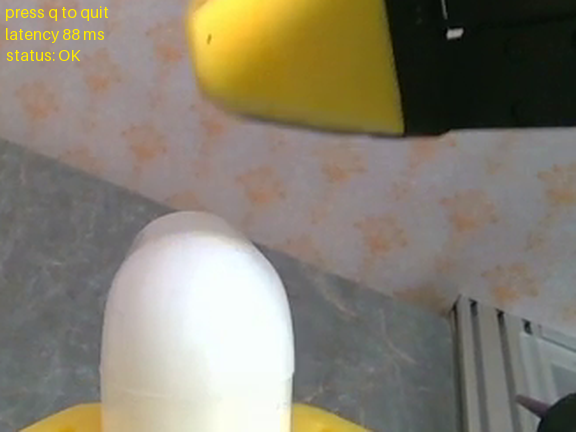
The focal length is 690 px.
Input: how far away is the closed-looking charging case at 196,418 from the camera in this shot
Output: 6.8 centimetres
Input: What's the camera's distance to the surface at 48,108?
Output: 78.4 centimetres
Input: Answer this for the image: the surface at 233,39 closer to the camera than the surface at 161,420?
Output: No
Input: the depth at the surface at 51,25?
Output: 73.9 centimetres
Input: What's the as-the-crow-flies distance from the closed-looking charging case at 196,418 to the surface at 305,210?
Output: 71.5 centimetres
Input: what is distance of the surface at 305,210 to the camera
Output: 78.2 centimetres
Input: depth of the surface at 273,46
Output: 13.5 centimetres
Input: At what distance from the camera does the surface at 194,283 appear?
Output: 7.4 centimetres
